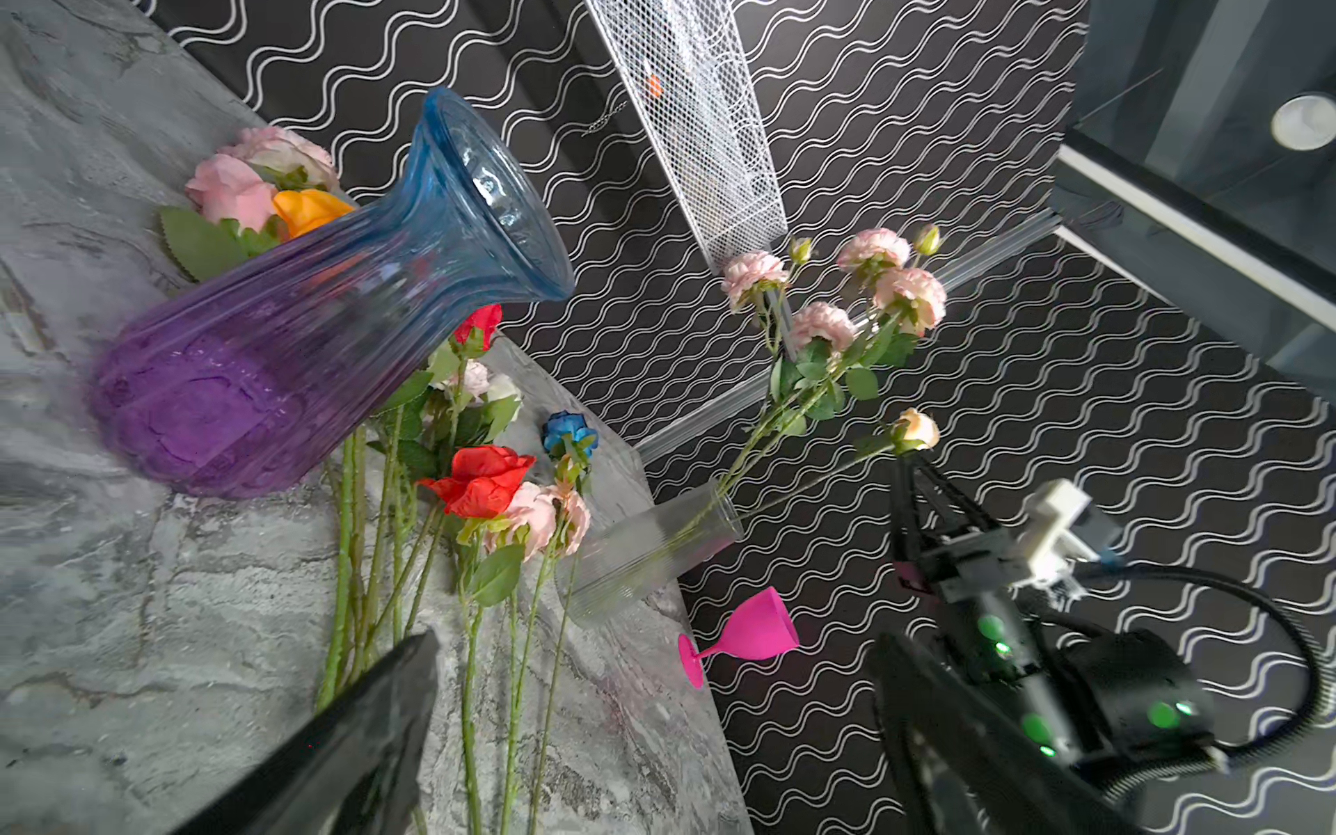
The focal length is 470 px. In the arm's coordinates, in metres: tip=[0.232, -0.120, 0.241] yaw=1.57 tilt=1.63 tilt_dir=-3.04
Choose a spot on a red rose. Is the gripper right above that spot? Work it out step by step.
Red rose: pixel (489, 471)
Spot straight below the gripper: below the picture
Gap right in the picture ≈ 0.017 m
Gap up in the picture ≈ 0.244 m
Picture right, in the arm's axes = (cos(yaw), sin(yaw)) = (cos(1.57), sin(1.57)) = (0.001, 1.000)
Picture up, in the arm's axes = (-sin(yaw), cos(yaw)) = (-1.000, 0.001)
Move = gap right * picture right + gap up * picture up = 0.017 * (0.001, 1.000) + 0.244 * (-1.000, 0.001) = (-0.244, 0.017) m
New position = tip + move = (0.232, -0.120) + (-0.244, 0.017) = (-0.012, -0.103) m
Distance to move = sqrt((-0.244)^2 + 0.017^2) = 0.245 m
Lined up (within 0.02 m)? 0.245 >= 0.02, so no
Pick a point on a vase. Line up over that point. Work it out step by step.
Vase: pixel (243, 378)
Spot straight below the gripper: below the picture
Gap right in the picture ≈ -0.106 m
Gap up in the picture ≈ 0.134 m
Picture right, in the arm's axes = (cos(yaw), sin(yaw)) = (cos(1.57), sin(1.57)) = (0.001, 1.000)
Picture up, in the arm's axes = (-sin(yaw), cos(yaw)) = (-1.000, 0.001)
Move = gap right * picture right + gap up * picture up = -0.106 * (0.001, 1.000) + 0.134 * (-1.000, 0.001) = (-0.134, -0.106) m
New position = tip + move = (0.232, -0.120) + (-0.134, -0.106) = (0.098, -0.226) m
Distance to move = sqrt((-0.134)^2 + (-0.106)^2) = 0.171 m
Lined up before the move (within 0.02 m)? 0.171 >= 0.02, so no
